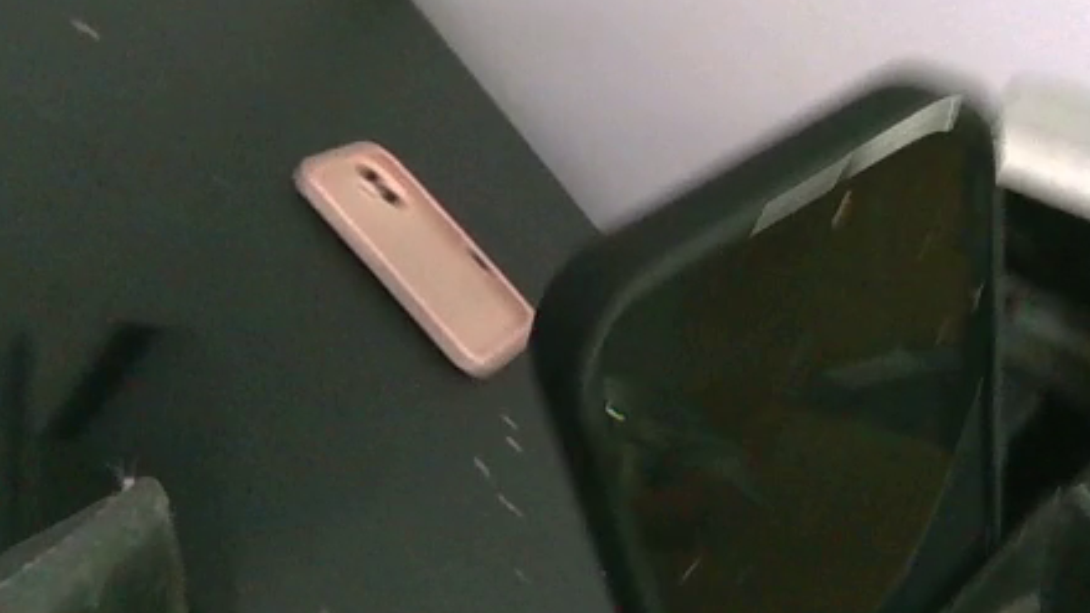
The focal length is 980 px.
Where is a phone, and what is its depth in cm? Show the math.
Pixel: (440, 276)
Edges: (329, 151), (513, 359)
Size in pixels = sqrt((513 - 329)^2 + (359 - 151)^2) = 278 px
Physical size ≈ 16.5 cm
Depth = focal length * physical size / size in pixels = 980 * 16.5 / 278 = 58.2 cm
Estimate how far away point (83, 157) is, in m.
0.46
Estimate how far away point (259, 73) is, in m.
0.59
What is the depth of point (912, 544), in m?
0.17
